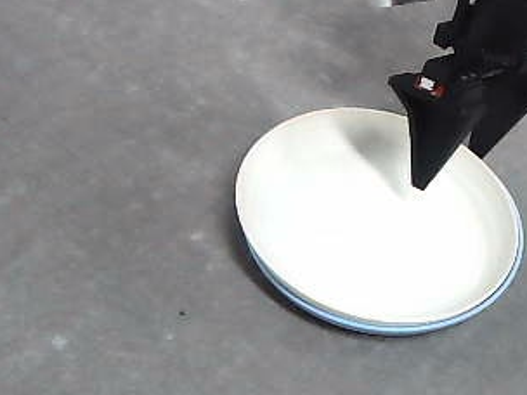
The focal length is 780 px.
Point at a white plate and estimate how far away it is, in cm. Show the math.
Pixel: (375, 253)
Edges: (247, 158), (503, 289)
Size in the image = sqrt((503 - 247)**2 + (289 - 158)**2) = 288 px
Physical size ~ 20.2 cm
Depth = focal length * physical size / size in the image = 780 * 20.2 / 288 = 54.7 cm
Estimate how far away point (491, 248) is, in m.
0.552
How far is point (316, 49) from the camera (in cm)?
71.2
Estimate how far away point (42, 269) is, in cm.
53.8
